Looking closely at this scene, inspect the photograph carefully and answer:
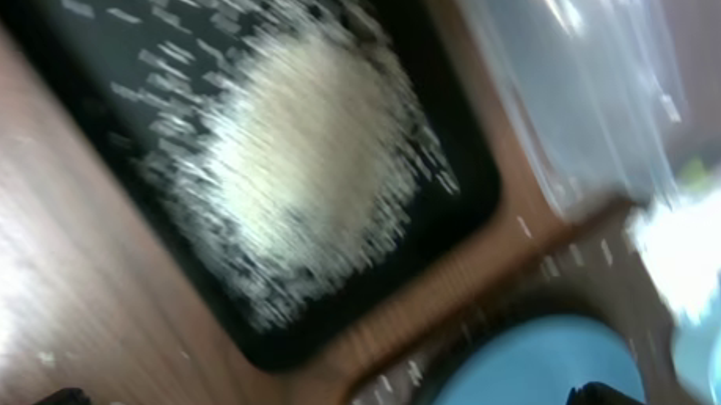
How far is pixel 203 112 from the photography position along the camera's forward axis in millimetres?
282

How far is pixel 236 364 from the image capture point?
316mm

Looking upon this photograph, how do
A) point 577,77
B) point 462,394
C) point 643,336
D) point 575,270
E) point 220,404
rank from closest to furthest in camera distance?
1. point 577,77
2. point 220,404
3. point 462,394
4. point 575,270
5. point 643,336

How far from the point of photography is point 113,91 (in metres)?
0.26

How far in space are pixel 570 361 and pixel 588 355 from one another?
14 mm

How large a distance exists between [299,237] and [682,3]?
337 mm

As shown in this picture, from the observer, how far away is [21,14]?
243mm

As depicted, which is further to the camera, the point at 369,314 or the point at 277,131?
the point at 369,314

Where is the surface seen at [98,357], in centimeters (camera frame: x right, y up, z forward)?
(-15.4, -9.1, 28.4)

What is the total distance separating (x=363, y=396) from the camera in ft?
1.15

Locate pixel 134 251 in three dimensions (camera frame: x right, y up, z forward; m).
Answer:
(-0.130, -0.028, 0.283)

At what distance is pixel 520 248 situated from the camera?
38.4 cm

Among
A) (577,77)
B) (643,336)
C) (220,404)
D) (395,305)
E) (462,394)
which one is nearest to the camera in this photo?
(577,77)

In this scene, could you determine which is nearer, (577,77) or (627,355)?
(577,77)

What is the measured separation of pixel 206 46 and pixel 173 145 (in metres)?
0.06

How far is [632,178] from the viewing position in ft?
0.99

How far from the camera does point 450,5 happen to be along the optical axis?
32.8cm

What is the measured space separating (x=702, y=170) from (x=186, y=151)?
11.99 inches

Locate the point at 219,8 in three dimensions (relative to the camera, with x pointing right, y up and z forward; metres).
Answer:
(-0.077, 0.104, 0.277)

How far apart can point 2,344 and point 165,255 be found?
3.95 inches

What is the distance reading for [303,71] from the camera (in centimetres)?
29.9

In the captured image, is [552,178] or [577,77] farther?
[552,178]

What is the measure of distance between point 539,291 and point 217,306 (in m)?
0.24
